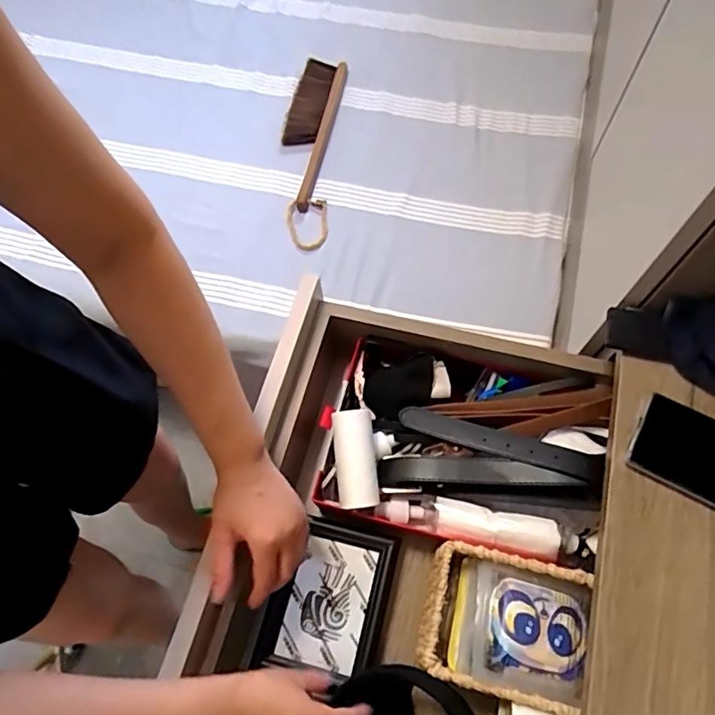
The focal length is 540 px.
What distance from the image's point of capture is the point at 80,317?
59.2 cm

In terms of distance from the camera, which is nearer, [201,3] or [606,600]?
[606,600]

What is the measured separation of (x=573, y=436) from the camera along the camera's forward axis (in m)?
0.58

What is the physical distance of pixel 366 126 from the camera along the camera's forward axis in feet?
3.44

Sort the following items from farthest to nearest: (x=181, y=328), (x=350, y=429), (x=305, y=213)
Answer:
(x=305, y=213) → (x=350, y=429) → (x=181, y=328)

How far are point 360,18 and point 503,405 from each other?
0.89 m

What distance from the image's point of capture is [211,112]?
108.0 centimetres

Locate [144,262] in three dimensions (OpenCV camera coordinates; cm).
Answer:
(-15.6, -7.0, 39.8)

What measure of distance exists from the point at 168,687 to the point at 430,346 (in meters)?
0.40

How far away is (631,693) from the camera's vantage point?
414mm

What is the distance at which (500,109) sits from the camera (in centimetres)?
99.9

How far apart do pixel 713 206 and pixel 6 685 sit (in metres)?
0.59

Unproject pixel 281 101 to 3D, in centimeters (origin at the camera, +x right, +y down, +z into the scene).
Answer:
(-14.6, -48.9, 104.0)

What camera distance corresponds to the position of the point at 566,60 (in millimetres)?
1043

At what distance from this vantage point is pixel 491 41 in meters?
1.08

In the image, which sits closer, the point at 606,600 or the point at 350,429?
the point at 606,600

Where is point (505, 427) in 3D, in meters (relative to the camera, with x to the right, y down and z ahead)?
(0.157, 0.075, 0.578)

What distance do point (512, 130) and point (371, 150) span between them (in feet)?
0.87

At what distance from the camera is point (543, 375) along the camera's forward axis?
0.60m

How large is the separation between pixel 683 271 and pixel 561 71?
0.75 meters

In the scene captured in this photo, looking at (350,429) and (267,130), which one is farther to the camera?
(267,130)

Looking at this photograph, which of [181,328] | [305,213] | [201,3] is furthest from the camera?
[201,3]

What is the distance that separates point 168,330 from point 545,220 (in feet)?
2.22
